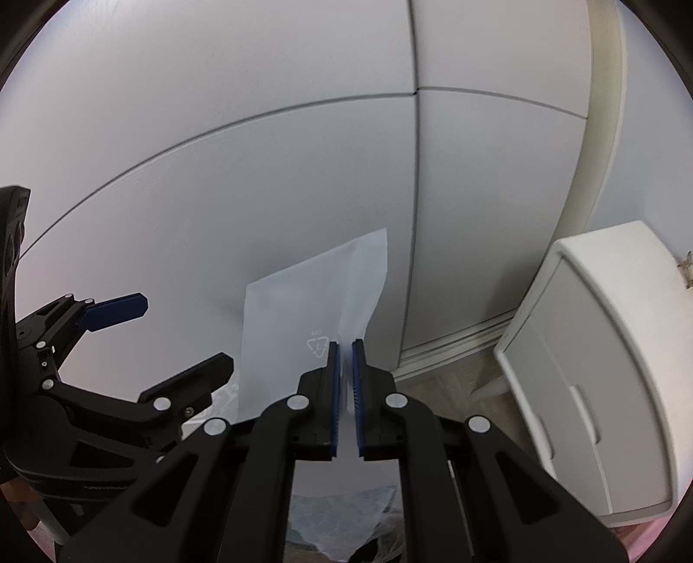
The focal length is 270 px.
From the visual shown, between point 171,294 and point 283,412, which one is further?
point 171,294

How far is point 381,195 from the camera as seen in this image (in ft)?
1.085

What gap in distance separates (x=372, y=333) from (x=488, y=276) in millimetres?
307

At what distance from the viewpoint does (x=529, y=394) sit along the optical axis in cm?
34.5

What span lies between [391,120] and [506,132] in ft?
0.669

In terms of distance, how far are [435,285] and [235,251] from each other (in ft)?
1.252

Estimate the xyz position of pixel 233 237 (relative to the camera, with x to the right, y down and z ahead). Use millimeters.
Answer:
(-133, -64, 310)

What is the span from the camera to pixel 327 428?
0.071 m

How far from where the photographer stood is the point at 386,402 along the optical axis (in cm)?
7.6

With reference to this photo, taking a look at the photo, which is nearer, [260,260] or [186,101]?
[186,101]

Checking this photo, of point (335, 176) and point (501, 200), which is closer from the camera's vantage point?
point (335, 176)

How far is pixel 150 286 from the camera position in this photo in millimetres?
317

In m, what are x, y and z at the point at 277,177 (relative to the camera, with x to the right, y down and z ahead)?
(-0.069, -0.124, 0.274)

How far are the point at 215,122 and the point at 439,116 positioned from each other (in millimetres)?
257

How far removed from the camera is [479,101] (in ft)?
0.830

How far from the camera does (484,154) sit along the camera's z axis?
0.319 metres

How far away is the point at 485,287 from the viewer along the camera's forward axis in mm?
584

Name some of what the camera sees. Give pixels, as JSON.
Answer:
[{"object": "white bedside cabinet", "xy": [597, 368]}, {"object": "flat white plastic mailer bag", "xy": [302, 311]}]
